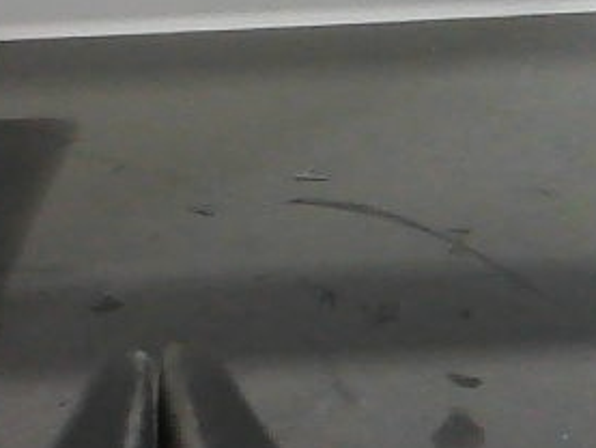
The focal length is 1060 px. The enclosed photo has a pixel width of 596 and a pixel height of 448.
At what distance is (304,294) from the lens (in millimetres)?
510

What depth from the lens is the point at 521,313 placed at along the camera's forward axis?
1.638 feet

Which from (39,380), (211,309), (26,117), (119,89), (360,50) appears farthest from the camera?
(360,50)

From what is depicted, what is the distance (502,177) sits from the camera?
651 millimetres

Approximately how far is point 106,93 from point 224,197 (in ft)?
0.752

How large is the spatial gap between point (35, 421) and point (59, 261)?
14.1cm

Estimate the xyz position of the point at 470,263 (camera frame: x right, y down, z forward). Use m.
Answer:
(0.084, 0.019, 0.543)

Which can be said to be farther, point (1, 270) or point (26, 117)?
point (26, 117)

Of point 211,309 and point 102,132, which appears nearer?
point 211,309

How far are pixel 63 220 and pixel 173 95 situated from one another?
24.1cm

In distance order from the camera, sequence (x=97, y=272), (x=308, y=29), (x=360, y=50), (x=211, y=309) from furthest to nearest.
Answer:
(x=308, y=29) > (x=360, y=50) > (x=97, y=272) > (x=211, y=309)

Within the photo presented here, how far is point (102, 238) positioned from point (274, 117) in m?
0.226

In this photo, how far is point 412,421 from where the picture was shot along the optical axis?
41.8 centimetres

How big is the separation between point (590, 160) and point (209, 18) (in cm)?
42.6

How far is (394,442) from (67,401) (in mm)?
127

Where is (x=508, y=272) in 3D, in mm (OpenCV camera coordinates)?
(100, 23, 536)

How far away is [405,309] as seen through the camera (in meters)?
0.498

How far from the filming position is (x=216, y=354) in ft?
1.499

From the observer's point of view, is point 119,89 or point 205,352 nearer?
point 205,352

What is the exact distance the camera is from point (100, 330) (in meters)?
0.471

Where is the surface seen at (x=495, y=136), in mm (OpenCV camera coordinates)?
(128, -58, 717)

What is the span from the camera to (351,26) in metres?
0.992

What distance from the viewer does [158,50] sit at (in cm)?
91.9
